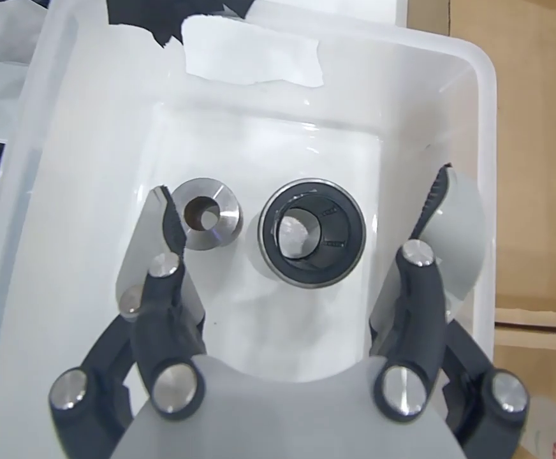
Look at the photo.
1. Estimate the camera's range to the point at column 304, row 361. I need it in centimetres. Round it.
About 21 cm.
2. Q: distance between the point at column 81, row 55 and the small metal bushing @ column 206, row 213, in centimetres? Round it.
About 10 cm.
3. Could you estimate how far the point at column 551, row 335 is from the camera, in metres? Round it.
About 0.15 m.
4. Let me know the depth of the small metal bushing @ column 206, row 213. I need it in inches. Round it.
About 7 in.
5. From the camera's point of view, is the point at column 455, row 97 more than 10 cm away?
Yes.
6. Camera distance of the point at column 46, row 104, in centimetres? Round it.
About 12 cm.
